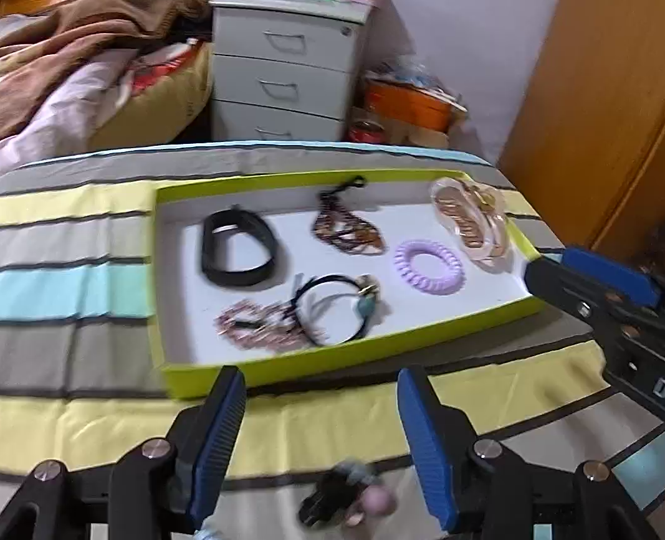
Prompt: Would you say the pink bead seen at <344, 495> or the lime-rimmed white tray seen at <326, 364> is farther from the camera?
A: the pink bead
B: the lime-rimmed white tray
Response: B: the lime-rimmed white tray

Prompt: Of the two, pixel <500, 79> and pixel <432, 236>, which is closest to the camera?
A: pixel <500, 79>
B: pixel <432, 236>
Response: B: pixel <432, 236>

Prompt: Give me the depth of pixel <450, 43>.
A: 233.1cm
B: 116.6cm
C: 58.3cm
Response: B: 116.6cm

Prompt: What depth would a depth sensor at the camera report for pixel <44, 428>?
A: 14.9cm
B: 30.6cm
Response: A: 14.9cm

